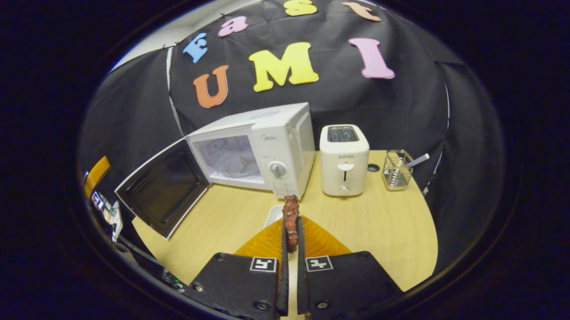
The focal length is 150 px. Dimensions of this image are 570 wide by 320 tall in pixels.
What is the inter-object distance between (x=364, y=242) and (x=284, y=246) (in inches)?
10.50

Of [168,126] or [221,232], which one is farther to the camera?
[168,126]

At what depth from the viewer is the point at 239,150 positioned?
2.206ft

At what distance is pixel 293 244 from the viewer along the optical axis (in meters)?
0.099

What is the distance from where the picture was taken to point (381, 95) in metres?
0.494

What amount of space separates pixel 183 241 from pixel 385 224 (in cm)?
57.8

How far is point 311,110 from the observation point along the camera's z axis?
649 mm

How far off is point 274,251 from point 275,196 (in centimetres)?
33.1

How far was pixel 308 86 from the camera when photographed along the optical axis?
1.915 ft

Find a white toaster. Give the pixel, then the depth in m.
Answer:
(344,160), 0.312 m

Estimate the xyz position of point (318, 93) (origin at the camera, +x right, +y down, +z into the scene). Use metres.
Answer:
(0.150, -0.372, 0.592)

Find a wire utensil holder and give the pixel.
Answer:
[397,171]

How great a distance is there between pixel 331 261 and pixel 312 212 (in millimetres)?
313

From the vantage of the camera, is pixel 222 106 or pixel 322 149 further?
pixel 222 106

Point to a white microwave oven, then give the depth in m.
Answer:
(271, 133), 0.279 m

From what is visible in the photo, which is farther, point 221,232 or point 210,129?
point 210,129

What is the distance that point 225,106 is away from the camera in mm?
745

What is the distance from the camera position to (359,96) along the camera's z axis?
21.05 inches

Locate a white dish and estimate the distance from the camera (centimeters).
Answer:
(272, 218), 32.3 centimeters

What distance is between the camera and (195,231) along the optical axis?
334 millimetres

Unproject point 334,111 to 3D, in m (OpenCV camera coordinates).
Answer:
(0.231, -0.280, 0.618)
